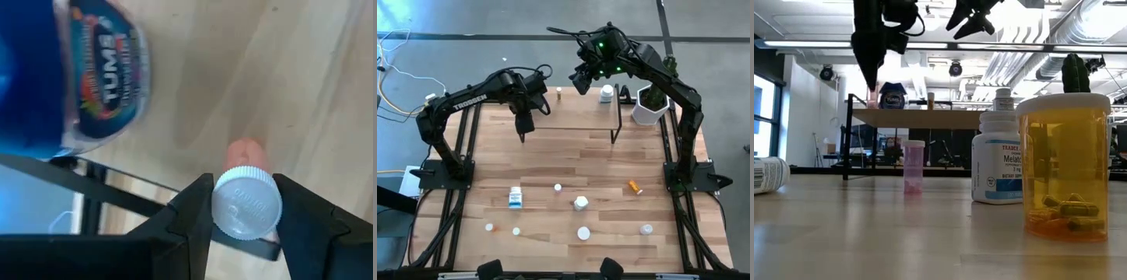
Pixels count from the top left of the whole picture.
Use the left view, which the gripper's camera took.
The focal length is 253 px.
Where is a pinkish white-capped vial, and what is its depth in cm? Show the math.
Location: (245, 197)
Endpoints: (214, 189), (277, 189)
Apparent size = 277 - 214 = 63 px
Real size ≈ 2.2 cm
Distance = focal length · real size / apparent size = 253 · 2.2 / 63 = 8.8 cm
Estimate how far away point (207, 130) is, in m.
0.31
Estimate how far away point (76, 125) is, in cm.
9.3
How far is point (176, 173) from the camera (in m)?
0.33
